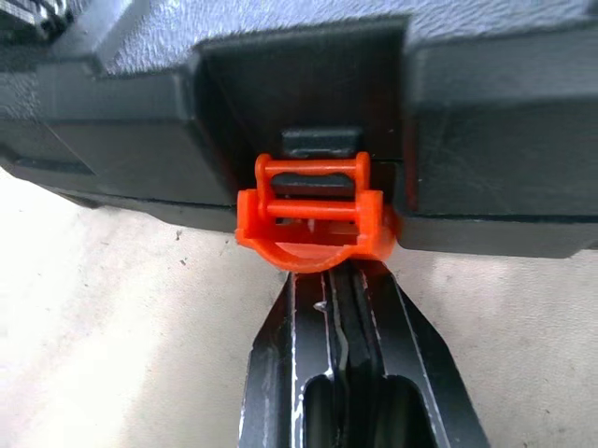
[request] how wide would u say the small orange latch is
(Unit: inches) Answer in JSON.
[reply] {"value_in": 0.8}
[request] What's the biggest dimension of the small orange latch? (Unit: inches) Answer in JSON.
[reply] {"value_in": 1.3}
